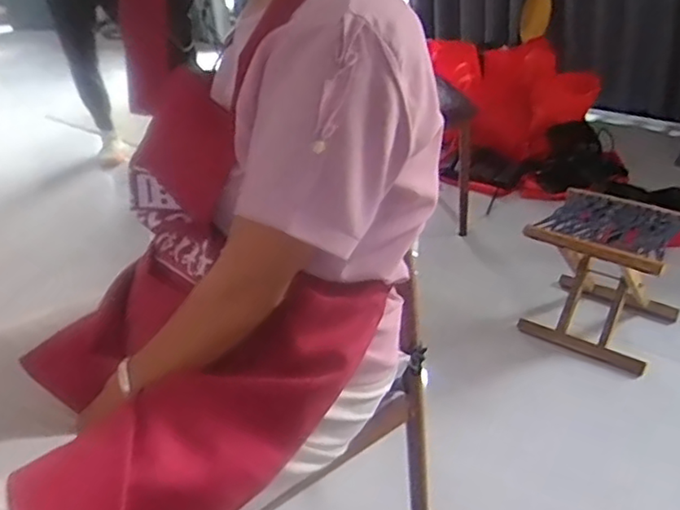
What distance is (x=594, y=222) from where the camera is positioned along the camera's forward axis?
1494mm

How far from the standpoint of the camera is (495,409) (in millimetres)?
1405

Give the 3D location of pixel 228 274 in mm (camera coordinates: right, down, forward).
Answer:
(-112, 20, 658)

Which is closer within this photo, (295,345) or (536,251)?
(295,345)

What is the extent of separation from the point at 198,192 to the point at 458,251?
1.477m

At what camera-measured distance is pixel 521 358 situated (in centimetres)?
161.7

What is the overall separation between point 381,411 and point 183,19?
1.918 meters

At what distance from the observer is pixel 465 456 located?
1.327 meters

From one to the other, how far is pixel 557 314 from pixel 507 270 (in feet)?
0.739

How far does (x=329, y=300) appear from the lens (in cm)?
68.0

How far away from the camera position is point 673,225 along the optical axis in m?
1.435

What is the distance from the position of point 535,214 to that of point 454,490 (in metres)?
1.293

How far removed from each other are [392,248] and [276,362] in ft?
0.566

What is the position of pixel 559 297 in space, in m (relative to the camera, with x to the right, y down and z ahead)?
(0.600, 0.117, 1.729)

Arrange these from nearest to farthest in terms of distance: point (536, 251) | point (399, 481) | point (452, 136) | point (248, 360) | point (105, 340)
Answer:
point (248, 360)
point (105, 340)
point (399, 481)
point (536, 251)
point (452, 136)

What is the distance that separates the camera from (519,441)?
1350mm

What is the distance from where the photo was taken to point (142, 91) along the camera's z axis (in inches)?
96.67

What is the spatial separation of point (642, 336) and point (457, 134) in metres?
1.027

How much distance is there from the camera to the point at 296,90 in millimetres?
608

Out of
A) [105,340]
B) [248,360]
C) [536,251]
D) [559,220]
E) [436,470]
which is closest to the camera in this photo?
[248,360]

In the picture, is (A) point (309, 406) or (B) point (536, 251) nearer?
(A) point (309, 406)

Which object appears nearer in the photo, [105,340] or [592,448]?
[105,340]

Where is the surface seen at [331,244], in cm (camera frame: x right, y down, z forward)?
(-0.8, -1.0, 60.7)
